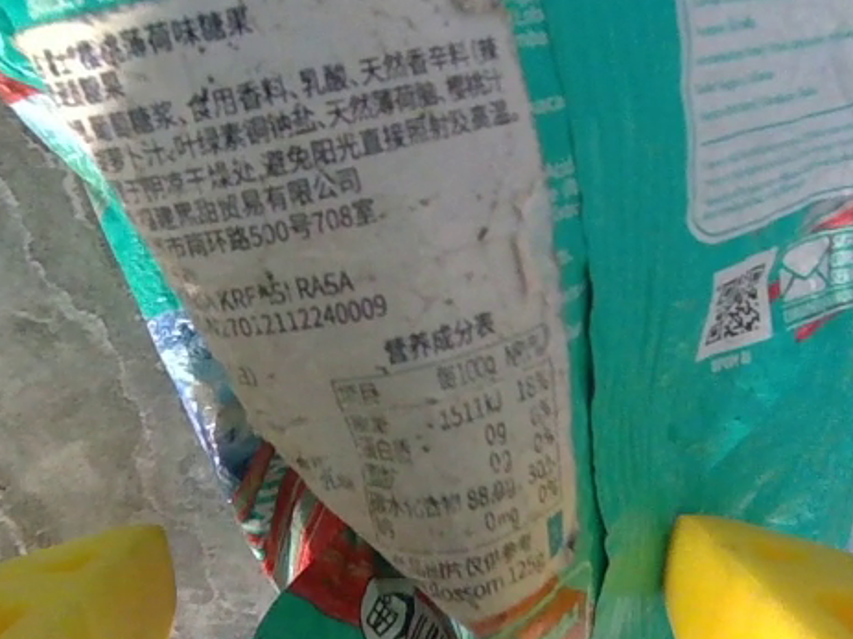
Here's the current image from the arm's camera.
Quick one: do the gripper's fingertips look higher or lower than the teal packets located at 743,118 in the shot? Lower
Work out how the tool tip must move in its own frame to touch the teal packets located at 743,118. 0.033 metres right / 0.056 metres up / 0.005 metres forward
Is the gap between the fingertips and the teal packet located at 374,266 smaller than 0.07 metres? Yes
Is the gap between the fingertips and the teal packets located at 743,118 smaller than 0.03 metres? No
